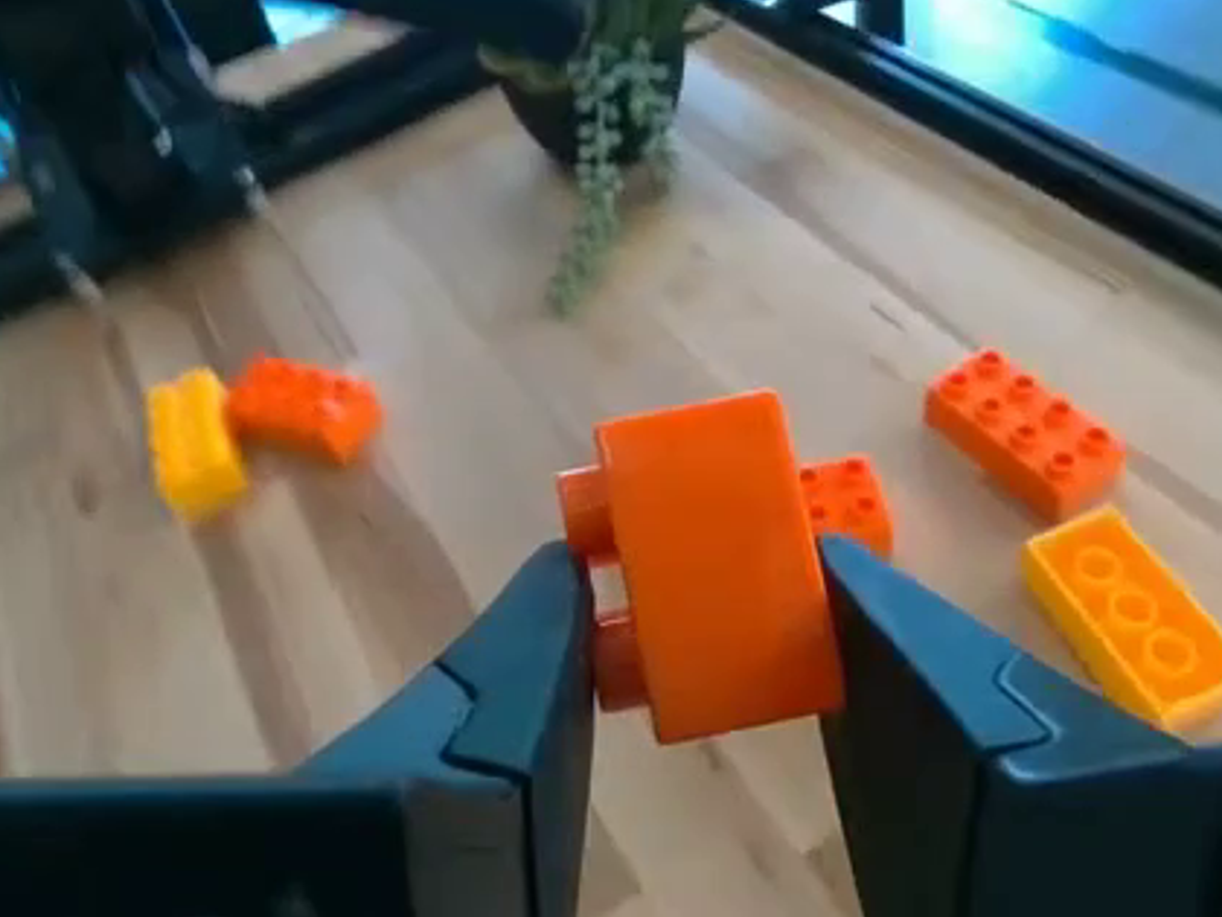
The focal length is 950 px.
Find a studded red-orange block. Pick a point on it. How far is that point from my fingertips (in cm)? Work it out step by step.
Where the fingertips would meet: at (701, 579), depth ≈ 10.9 cm
Studded red-orange block: at (714, 569), depth ≈ 9.2 cm
Ahead = object depth - fingertip depth = 9.2 - 10.9 = -1.7 cm
Right of the fingertips ≈ 0.0 cm
Down from the fingertips ≈ -0.4 cm
Straight-line distance = √(ahead² + right² + down²) = √((-1.7)² + 0.0² + (-0.4)²) = 1.7 cm
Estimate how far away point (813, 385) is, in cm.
39.1
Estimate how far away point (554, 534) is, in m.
0.366
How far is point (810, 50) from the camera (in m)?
0.544
